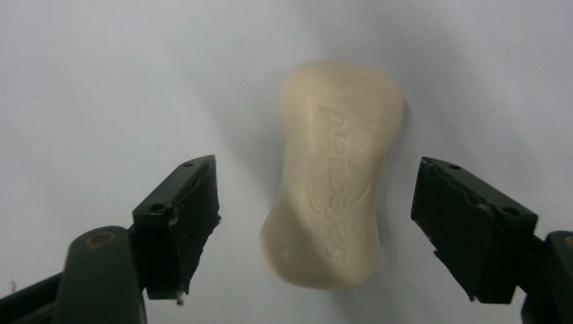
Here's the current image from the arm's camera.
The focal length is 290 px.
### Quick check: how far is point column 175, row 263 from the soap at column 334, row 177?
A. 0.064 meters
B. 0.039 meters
A. 0.064 meters

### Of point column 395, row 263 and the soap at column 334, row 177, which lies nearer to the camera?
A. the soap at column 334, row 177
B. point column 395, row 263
A. the soap at column 334, row 177

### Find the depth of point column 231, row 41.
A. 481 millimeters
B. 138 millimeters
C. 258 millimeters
B. 138 millimeters

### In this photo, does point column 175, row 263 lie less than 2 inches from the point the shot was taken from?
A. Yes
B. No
B. No

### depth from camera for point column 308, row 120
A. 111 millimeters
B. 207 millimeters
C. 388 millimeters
A. 111 millimeters

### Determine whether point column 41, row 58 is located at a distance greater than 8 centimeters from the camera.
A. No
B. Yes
B. Yes

